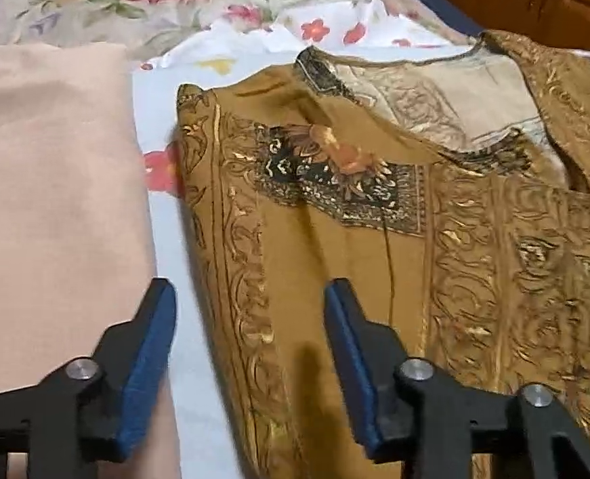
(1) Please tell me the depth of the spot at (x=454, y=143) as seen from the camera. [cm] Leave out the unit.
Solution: 22.2
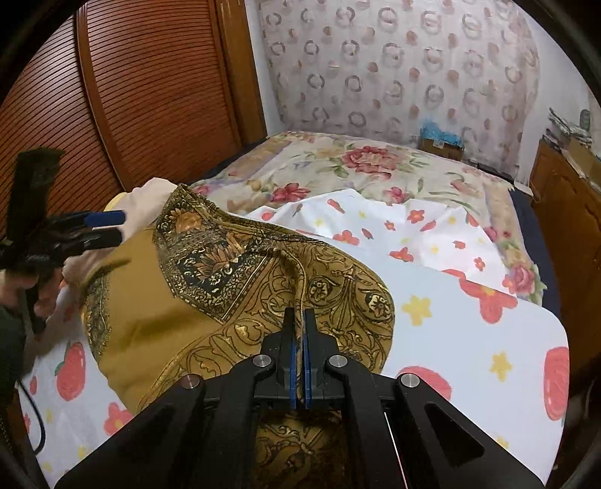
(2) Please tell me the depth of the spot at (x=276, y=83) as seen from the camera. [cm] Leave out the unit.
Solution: 161.3
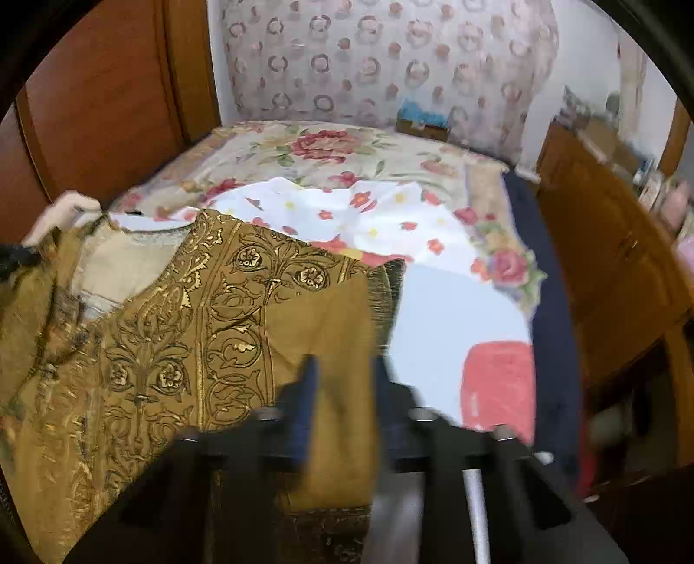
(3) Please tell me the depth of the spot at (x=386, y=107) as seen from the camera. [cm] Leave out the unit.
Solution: 142.0
